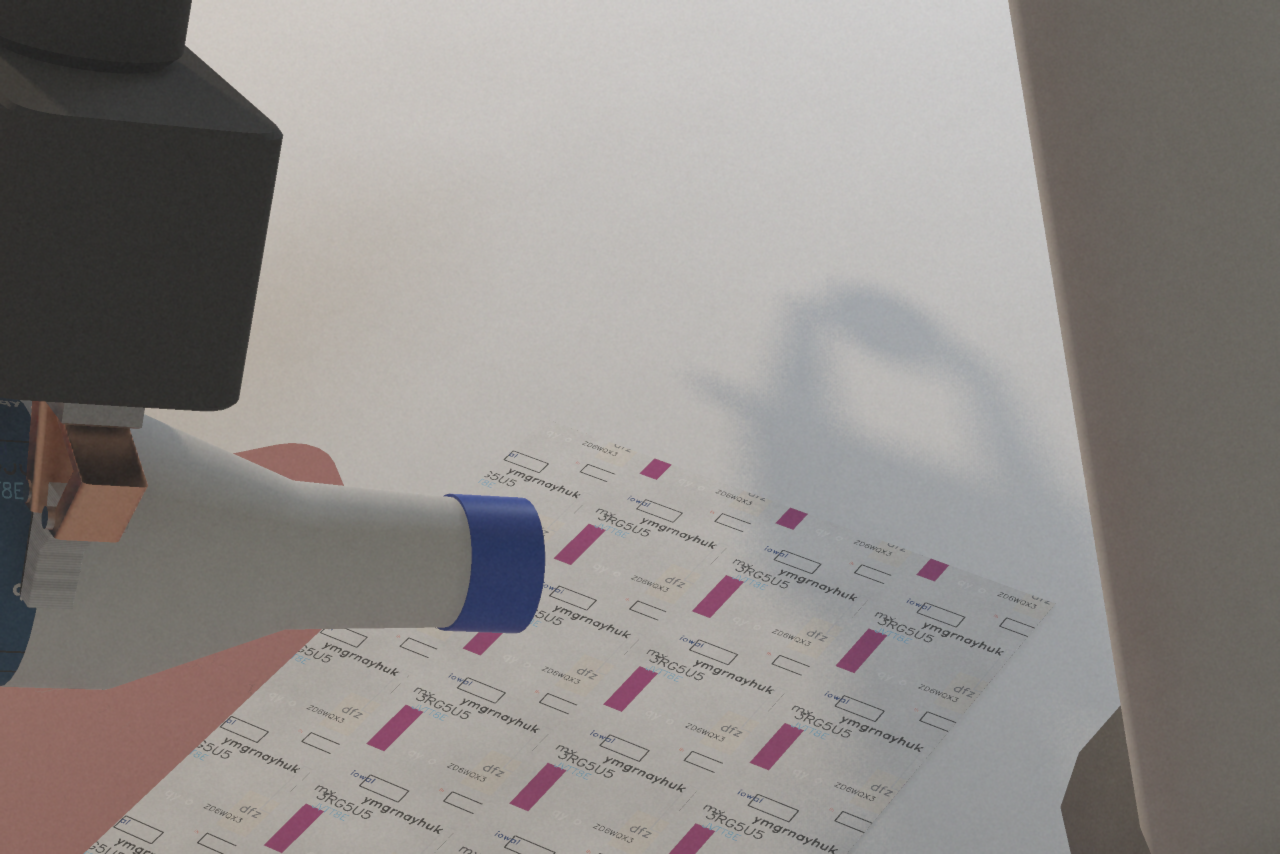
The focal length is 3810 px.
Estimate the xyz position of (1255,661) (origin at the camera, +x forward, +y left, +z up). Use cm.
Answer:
(87.7, -14.2, -5.4)

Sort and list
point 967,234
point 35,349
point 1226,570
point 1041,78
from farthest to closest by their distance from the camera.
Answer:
point 967,234
point 1226,570
point 1041,78
point 35,349

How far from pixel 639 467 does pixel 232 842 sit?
23.5 cm

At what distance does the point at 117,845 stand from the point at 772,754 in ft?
0.707

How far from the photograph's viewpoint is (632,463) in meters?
1.381

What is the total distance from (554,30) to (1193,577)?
80.9cm

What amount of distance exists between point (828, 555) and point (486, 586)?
0.527 m

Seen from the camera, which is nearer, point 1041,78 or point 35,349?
point 35,349

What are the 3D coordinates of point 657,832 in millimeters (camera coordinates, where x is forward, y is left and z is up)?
(1224, -6, -130)

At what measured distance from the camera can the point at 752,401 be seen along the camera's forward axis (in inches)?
55.55

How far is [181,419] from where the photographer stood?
55.47 inches

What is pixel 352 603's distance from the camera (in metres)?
0.808

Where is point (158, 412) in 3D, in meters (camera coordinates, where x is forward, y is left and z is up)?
(1.413, 0.179, 0.005)

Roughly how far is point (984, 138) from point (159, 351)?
0.865m

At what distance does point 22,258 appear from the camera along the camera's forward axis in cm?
71.0

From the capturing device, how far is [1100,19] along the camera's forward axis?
30.20 inches

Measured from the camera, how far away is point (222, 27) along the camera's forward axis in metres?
1.635

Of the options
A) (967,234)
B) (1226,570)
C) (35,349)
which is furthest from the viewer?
(967,234)

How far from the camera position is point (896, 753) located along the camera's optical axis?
4.109 ft

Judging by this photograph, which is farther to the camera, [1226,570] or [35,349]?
[1226,570]

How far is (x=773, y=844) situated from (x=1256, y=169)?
0.474 m

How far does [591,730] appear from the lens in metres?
1.264
